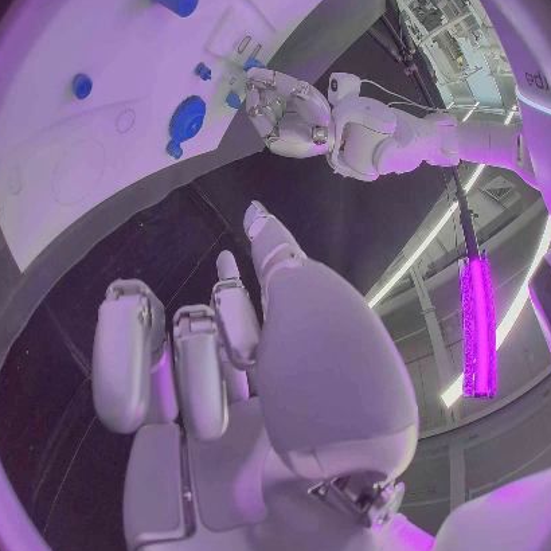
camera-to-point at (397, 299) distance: 2.6m
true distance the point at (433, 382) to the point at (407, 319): 0.9m
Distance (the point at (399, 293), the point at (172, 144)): 3.3m
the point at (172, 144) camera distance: 0.2m
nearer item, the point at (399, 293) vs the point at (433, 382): the point at (433, 382)
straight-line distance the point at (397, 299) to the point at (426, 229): 1.1m
